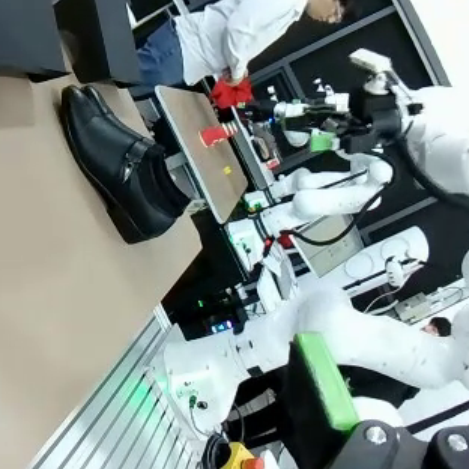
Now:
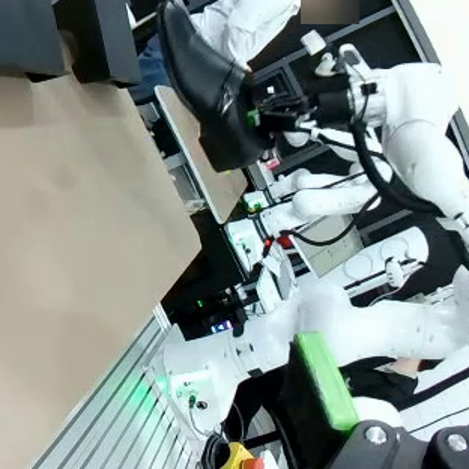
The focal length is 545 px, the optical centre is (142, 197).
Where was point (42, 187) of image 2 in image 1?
[43, 187]
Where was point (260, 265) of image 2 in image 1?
[261, 265]
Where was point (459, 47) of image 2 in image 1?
[459, 46]
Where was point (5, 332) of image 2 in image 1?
[6, 333]
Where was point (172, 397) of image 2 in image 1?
[172, 397]
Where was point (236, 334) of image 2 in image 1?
[237, 333]
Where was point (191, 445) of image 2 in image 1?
[192, 445]
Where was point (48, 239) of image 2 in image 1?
[49, 240]
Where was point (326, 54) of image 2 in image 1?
moved
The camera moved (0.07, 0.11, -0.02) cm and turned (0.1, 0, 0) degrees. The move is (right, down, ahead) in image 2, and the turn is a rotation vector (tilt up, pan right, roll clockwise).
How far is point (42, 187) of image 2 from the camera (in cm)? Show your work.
In image 1: (43, 187)
Lens distortion: small
Corrected for the turn = (43, 187) rotated by (-0.1, 0, 0) degrees = (43, 188)
Disparity in x = 43 - 42 = 1 px, too small to triangulate
Estimated depth ≈ 68.1 cm
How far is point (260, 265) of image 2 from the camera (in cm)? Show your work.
In image 1: (261, 265)
Lens distortion: small
Corrected for the turn = (261, 265) rotated by (-0.1, 0, 0) degrees = (261, 266)
Disparity in x = 261 - 260 = 1 px, too small to triangulate
Estimated depth ≈ 231.9 cm
